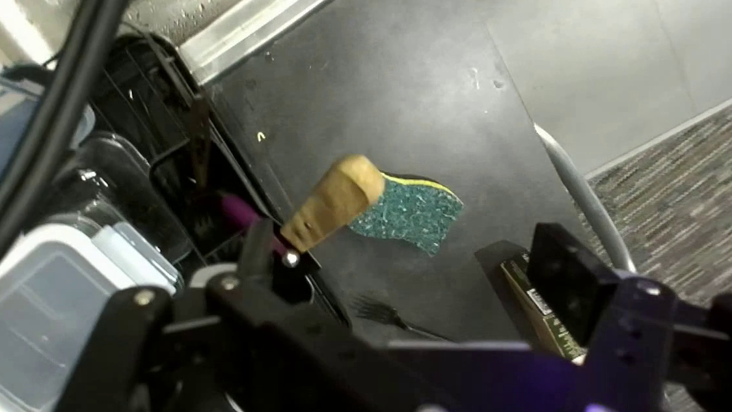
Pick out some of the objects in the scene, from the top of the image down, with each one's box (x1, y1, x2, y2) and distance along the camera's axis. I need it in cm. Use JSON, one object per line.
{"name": "clear plastic container", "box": [39, 131, 193, 265], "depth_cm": 41.3}
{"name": "green sponge", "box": [348, 172, 463, 256], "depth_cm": 49.3}
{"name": "black fork", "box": [352, 295, 454, 342], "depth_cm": 56.9}

